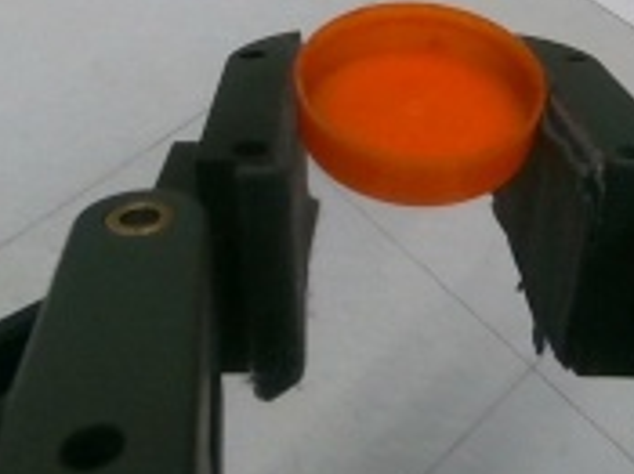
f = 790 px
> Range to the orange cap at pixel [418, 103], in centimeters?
That's 8.1 centimeters.
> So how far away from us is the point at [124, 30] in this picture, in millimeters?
Close to 198 millimeters.
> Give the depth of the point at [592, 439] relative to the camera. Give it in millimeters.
That's 144 millimeters.
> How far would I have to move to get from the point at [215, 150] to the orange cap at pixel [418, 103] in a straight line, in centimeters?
Approximately 2.1 centimeters.
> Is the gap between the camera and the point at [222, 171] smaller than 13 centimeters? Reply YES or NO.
YES
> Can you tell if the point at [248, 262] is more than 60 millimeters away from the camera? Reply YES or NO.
YES
